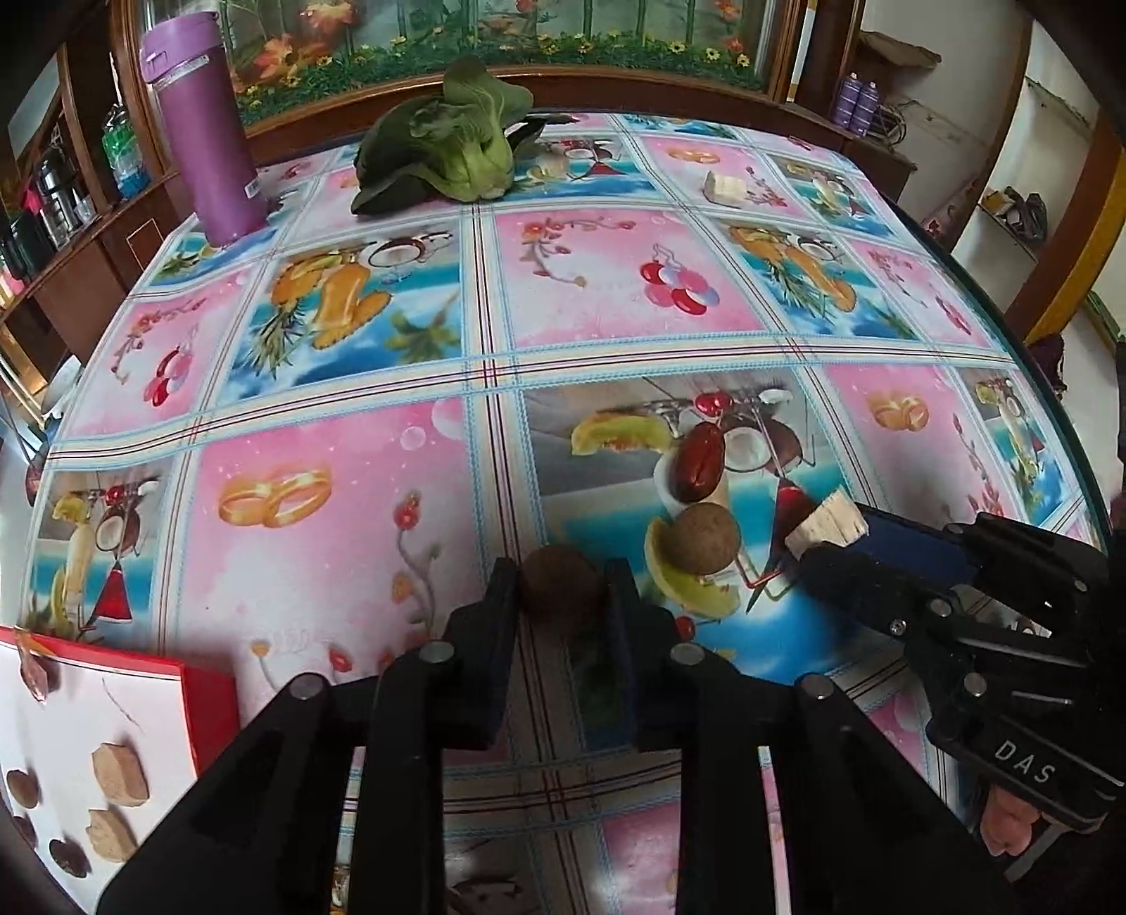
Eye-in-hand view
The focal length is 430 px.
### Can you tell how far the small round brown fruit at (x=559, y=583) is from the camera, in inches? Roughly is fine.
around 4 in

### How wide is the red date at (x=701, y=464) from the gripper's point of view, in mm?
around 17 mm

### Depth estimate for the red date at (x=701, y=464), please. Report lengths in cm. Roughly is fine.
around 14 cm

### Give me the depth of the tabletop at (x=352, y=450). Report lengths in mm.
around 147 mm

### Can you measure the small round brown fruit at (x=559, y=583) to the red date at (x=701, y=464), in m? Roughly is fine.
around 0.06 m

